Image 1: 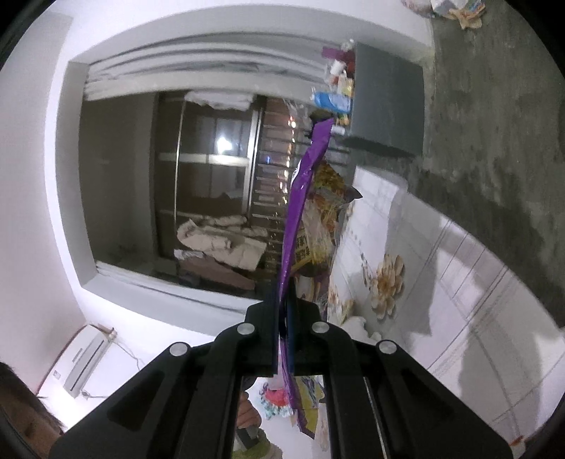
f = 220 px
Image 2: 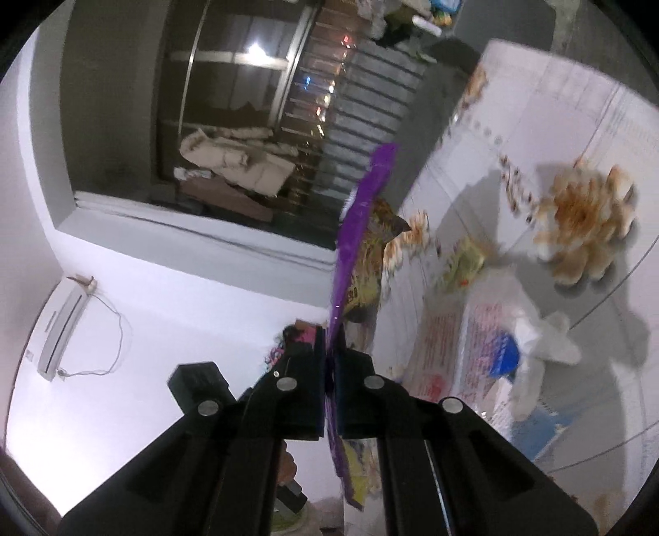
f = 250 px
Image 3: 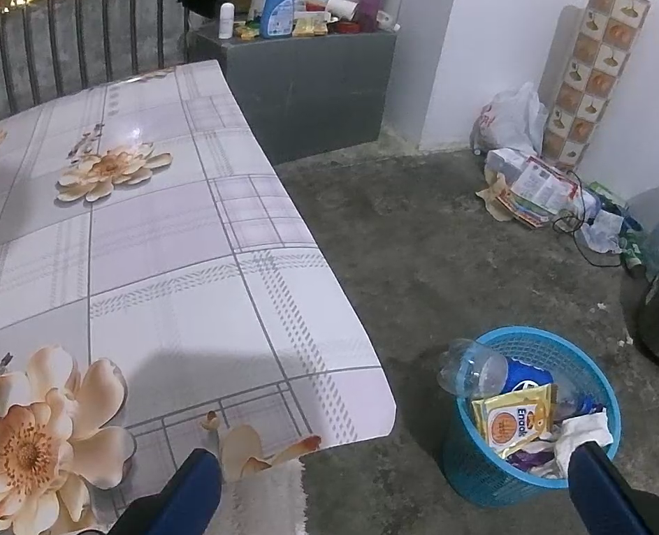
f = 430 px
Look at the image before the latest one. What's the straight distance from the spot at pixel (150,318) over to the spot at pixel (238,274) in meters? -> Measured in 3D, the distance from the spot at pixel (150,318) to the spot at pixel (238,274) is 0.90 meters.
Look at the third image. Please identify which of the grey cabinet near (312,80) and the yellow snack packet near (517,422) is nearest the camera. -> Between the yellow snack packet near (517,422) and the grey cabinet near (312,80), the nearer to the camera turns out to be the yellow snack packet.
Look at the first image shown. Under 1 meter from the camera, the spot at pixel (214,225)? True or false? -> false
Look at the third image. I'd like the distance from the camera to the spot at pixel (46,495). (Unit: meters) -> The distance between the camera and the spot at pixel (46,495) comes out to 0.15 meters.
